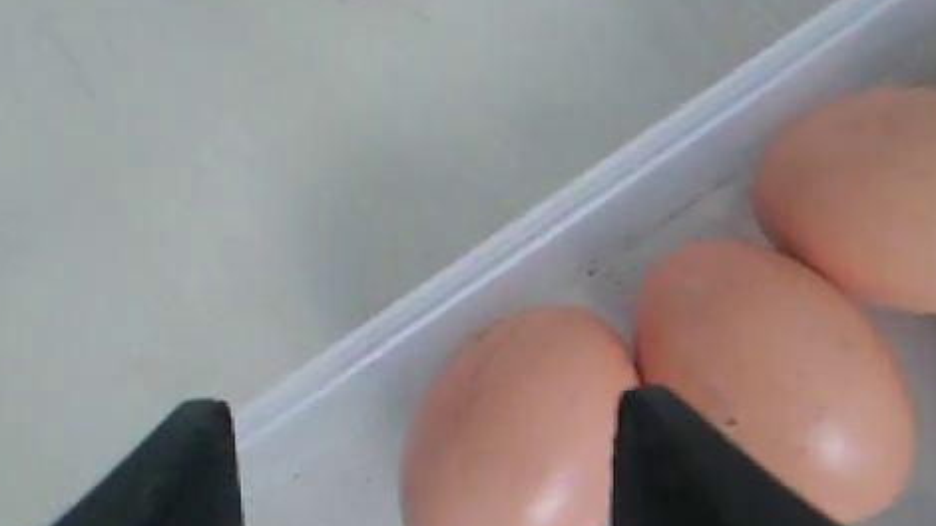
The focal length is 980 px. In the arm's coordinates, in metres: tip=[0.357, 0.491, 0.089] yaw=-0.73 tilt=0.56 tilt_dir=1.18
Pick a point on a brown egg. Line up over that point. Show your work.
Brown egg: at (512, 451)
Spot straight below the gripper: (479, 431)
Error right in the image: about 0.006 m
Error up in the image: about -0.004 m
Image right, in the arm's axes = (cos(yaw), sin(yaw)) = (cos(-0.73), sin(-0.73)) = (0.745, -0.667)
Image up, in the arm's axes = (-sin(yaw), cos(yaw)) = (0.667, 0.745)
Move = error right * image right + error up * image up = 0.006 * (0.745, -0.667) + (-0.004) * (0.667, 0.745) = (0.002, -0.007) m
Target = tip + move = (0.357, 0.491) + (0.002, -0.007) = (0.359, 0.484) m
Distance to move = sqrt(0.002^2 + (-0.007)^2) = 0.007 m
Lined up before moving (within 0.02 m)? 0.007 < 0.02, so yes
